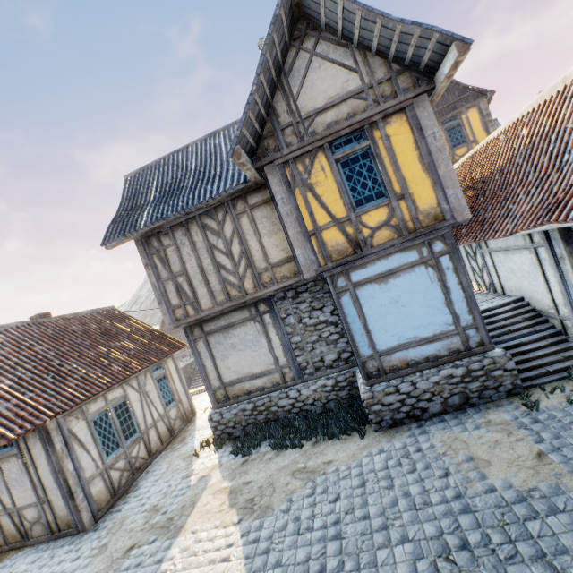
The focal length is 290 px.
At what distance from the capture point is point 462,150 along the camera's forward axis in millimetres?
16875

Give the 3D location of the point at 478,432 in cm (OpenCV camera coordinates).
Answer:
(377, 288, 563)

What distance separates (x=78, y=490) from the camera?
727 centimetres

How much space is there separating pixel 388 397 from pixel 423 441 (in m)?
1.10

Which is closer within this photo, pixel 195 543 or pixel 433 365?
pixel 195 543

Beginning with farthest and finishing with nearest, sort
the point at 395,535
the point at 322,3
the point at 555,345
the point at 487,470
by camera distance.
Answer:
1. the point at 555,345
2. the point at 322,3
3. the point at 487,470
4. the point at 395,535

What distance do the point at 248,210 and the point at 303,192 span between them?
6.21 ft

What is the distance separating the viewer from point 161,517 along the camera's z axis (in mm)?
6664

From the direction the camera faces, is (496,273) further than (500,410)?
Yes

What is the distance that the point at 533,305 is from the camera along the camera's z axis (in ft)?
25.0

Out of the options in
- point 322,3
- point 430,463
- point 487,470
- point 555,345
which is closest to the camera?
point 487,470

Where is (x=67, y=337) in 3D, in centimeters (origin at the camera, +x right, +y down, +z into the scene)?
(-797, 187, 1043)

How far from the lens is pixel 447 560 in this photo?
12.1 feet

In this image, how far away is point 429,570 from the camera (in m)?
3.65

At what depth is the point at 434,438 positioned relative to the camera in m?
5.92

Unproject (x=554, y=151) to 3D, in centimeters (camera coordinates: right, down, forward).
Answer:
(600, -302, 641)

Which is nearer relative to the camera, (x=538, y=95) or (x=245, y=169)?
(x=245, y=169)

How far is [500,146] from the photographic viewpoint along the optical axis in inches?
352

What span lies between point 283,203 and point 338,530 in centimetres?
660

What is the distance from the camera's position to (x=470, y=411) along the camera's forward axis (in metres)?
6.33

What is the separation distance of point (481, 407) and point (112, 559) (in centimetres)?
843

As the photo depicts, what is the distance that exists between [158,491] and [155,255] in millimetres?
6606

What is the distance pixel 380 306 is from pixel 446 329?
1.58 metres
